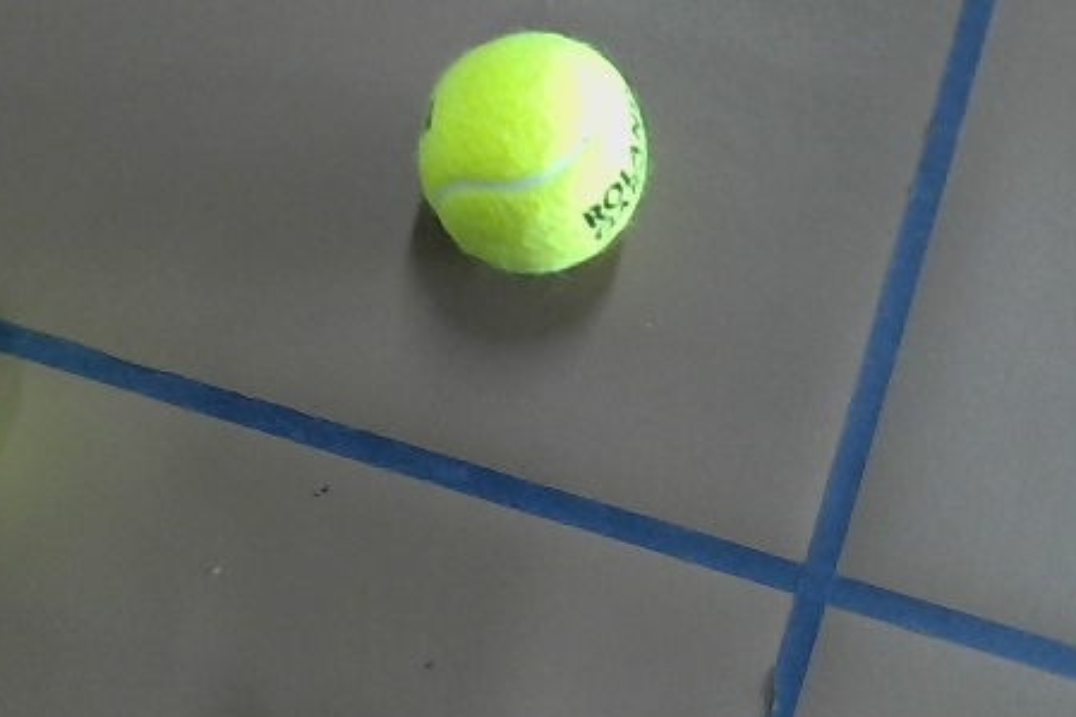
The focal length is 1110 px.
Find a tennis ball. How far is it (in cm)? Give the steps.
Location: (530, 157)
Opposite edges: (534, 32), (534, 272)
Size in pixels = 272 - 32 = 240 px
Real size ≈ 6.6 cm
Depth = focal length * real size / size in pixels = 1110 * 6.6 / 240 = 30.5 cm
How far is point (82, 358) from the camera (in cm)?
36.1
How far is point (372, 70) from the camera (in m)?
0.37
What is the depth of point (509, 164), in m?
0.30
